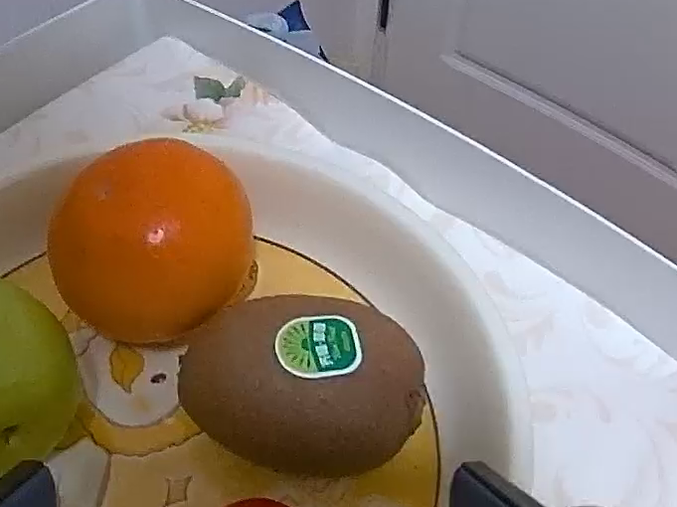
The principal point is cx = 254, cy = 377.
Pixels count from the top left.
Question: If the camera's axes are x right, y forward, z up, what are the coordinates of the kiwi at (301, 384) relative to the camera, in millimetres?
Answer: [13, 178, -19]

